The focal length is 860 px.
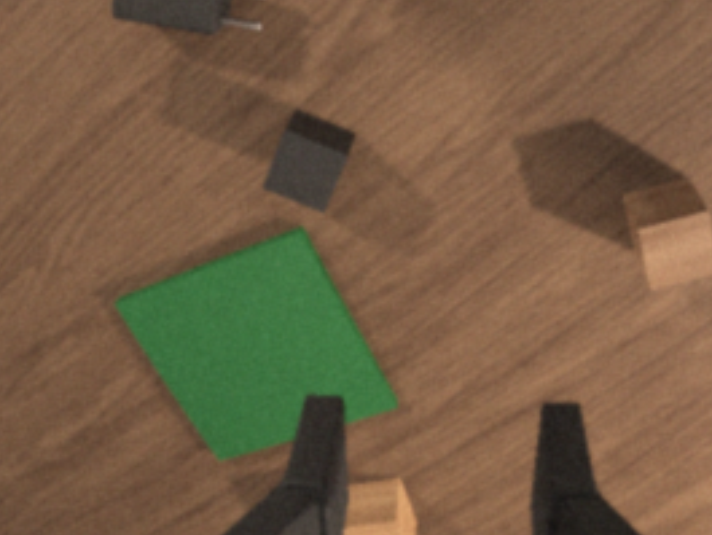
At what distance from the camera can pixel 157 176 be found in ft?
1.21

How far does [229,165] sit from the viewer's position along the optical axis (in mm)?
363

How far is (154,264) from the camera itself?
39.1cm

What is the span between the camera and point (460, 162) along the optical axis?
0.35 meters

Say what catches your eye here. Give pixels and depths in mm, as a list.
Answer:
- block (310, 159): 330 mm
- tile (256, 342): 397 mm
